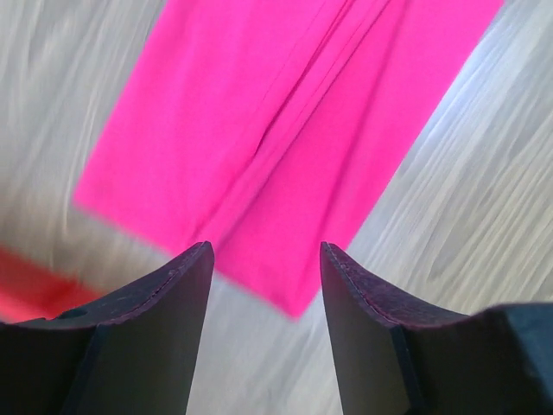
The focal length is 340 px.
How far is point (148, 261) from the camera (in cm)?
27.8
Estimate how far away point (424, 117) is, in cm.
25.5
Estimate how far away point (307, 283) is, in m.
0.278
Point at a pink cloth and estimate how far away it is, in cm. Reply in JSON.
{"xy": [265, 120], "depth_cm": 25.4}
